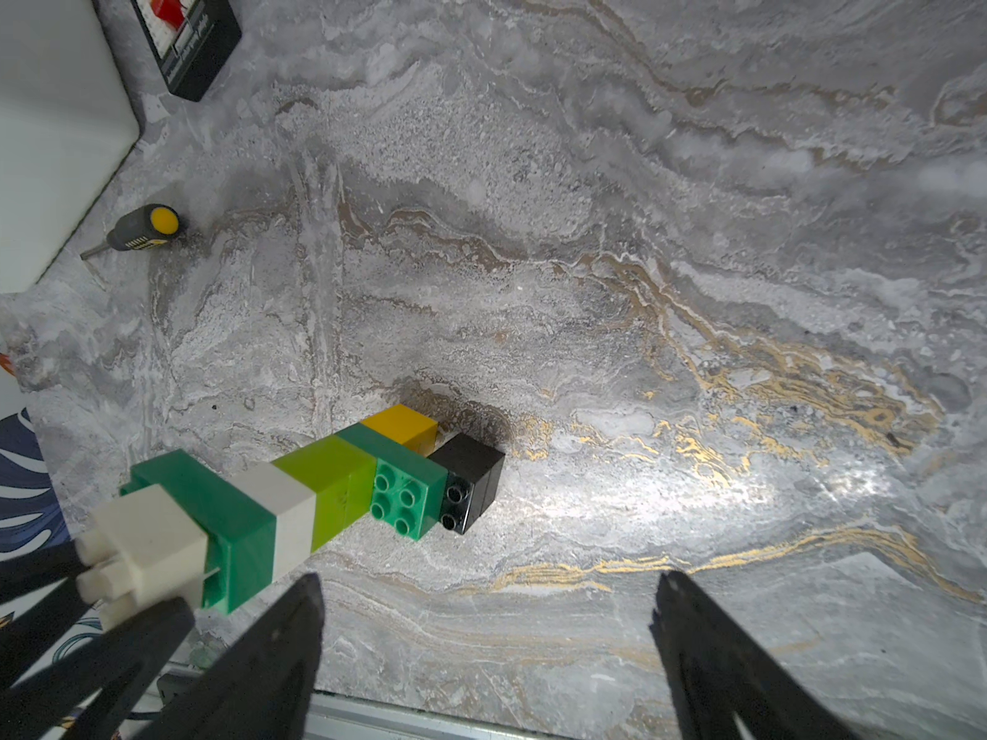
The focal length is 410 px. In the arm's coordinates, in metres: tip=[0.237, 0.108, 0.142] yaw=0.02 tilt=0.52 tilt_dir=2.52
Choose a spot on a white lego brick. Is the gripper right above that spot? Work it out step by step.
White lego brick: pixel (277, 491)
Going straight down, the gripper lands at: (606, 427)
Offset right in the picture ≈ -0.120 m
Offset up in the picture ≈ -0.015 m
Picture right, in the arm's axes = (cos(yaw), sin(yaw)) = (cos(0.02), sin(0.02)) = (1.000, 0.020)
Picture up, in the arm's axes = (-sin(yaw), cos(yaw)) = (-0.020, 1.000)
Move = offset right × picture right + offset up × picture up = -0.120 × (1.000, 0.020) + (-0.015) × (-0.020, 1.000) = (-0.120, -0.017) m
Target = tip + move = (0.237, 0.108) + (-0.120, -0.017) = (0.117, 0.091) m
Distance to move = √((-0.120)² + (-0.017)²) = 0.121 m
Lined up (within 0.02 m)? 0.121 ≥ 0.02, so no
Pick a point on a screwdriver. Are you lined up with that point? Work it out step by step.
Screwdriver: pixel (150, 227)
Going straight down, the gripper lands at: (606, 427)
Offset right in the picture ≈ -0.344 m
Offset up in the picture ≈ 0.108 m
Picture right, in the arm's axes = (cos(yaw), sin(yaw)) = (cos(0.02), sin(0.02)) = (1.000, 0.020)
Picture up, in the arm's axes = (-sin(yaw), cos(yaw)) = (-0.020, 1.000)
Move = offset right × picture right + offset up × picture up = -0.344 × (1.000, 0.020) + 0.108 × (-0.020, 1.000) = (-0.346, 0.101) m
Target = tip + move = (0.237, 0.108) + (-0.346, 0.101) = (-0.109, 0.209) m
Distance to move = √((-0.346)² + 0.101²) = 0.360 m
Lined up (within 0.02 m)? 0.360 ≥ 0.02, so no
